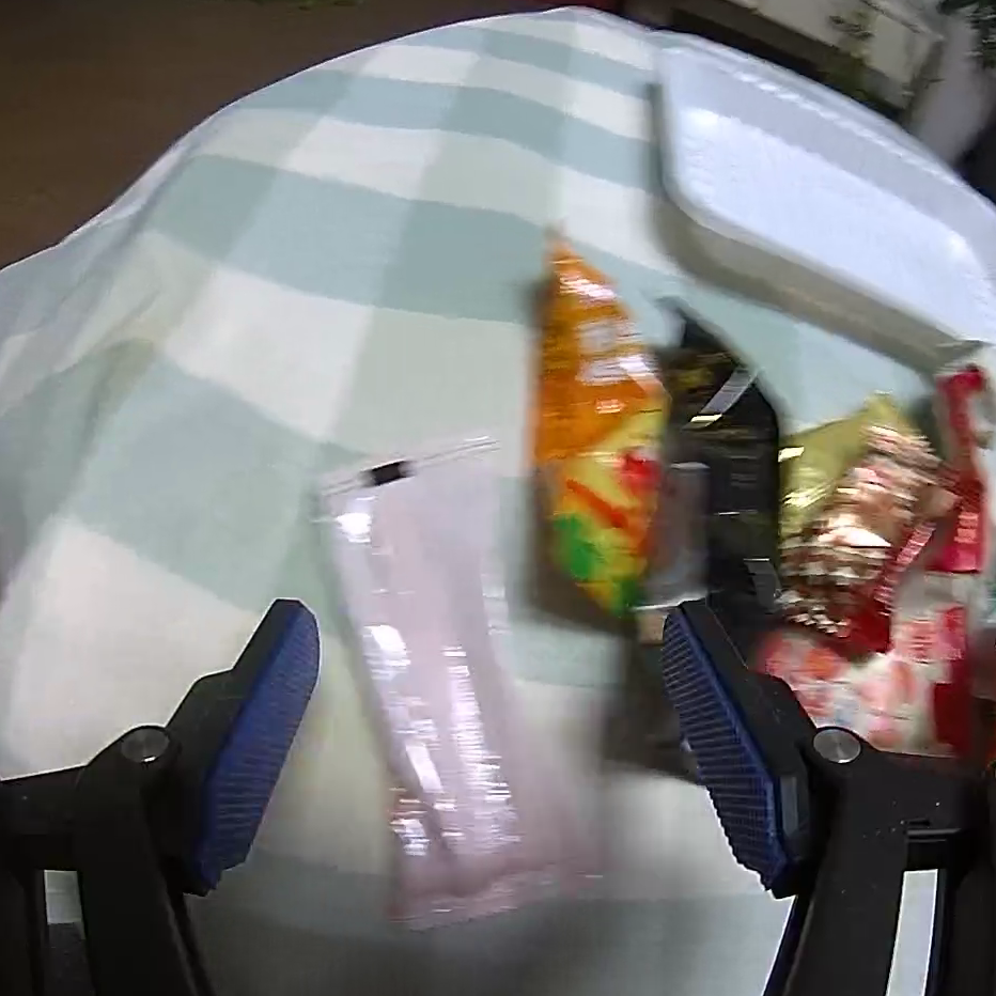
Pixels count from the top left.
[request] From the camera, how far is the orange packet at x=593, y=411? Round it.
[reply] 16 cm
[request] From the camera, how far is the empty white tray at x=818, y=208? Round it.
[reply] 30 cm
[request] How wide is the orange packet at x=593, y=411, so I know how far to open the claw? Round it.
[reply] 3 cm
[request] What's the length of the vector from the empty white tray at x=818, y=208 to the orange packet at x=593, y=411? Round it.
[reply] 23 cm
